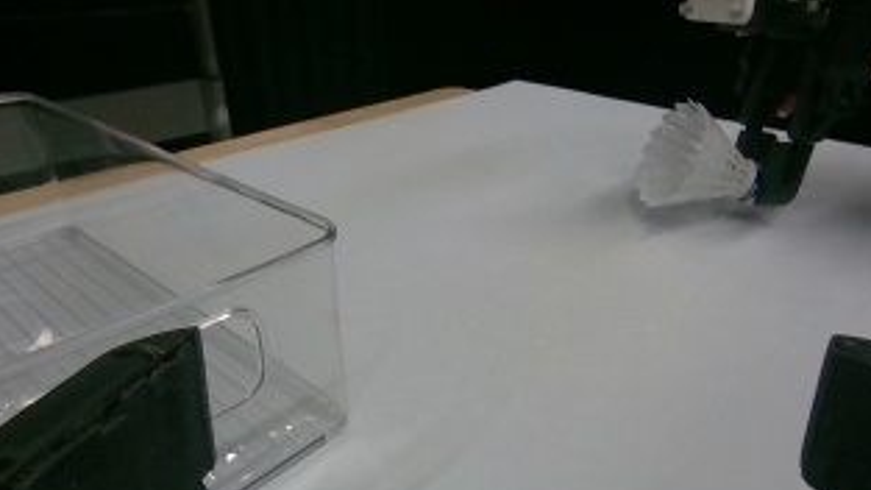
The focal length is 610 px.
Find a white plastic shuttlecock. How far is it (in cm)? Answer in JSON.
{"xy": [694, 171], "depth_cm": 36.8}
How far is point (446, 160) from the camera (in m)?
0.481
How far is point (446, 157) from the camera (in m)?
0.485
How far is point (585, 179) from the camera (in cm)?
45.2
